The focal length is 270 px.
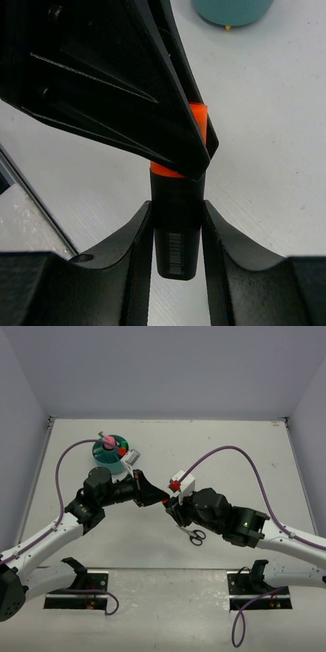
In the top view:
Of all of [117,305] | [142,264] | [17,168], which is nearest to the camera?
[117,305]

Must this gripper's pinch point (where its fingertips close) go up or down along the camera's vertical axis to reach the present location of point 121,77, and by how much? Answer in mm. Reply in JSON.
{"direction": "up", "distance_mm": 52}

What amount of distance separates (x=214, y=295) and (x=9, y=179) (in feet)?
1.299

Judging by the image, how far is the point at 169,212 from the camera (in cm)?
13.0

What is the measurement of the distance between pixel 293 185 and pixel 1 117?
459mm

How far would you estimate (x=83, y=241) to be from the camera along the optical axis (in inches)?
14.60

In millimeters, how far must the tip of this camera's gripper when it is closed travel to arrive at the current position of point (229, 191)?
238

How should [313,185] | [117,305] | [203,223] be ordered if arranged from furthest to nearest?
[313,185] → [203,223] → [117,305]

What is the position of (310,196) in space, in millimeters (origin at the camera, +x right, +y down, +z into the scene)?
(206, 47, 358)

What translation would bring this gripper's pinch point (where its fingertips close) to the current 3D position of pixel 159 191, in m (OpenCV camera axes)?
(-0.010, -0.007, -0.023)

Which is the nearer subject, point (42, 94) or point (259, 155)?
point (42, 94)

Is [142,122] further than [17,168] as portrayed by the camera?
No

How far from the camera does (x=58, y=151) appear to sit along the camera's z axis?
41.2cm

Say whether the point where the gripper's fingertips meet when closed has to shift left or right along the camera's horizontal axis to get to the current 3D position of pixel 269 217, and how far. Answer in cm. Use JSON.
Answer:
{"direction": "right", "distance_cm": 13.8}

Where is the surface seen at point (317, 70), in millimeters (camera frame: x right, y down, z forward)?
(247, -149, 411)

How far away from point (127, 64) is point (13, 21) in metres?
0.040

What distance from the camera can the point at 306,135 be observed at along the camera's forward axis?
15.05 inches

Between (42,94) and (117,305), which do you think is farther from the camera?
(42,94)

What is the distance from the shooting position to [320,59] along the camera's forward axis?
0.416m

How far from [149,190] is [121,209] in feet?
0.156

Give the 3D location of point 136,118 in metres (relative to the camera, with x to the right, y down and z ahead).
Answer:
(-0.010, -0.017, 0.106)

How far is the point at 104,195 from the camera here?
38.7 cm

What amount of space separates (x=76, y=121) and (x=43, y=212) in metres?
0.322

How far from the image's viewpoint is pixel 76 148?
0.411 m

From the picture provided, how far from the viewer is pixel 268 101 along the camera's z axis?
403 millimetres

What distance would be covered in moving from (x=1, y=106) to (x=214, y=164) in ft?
1.152

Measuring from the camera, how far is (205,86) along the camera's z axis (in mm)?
421
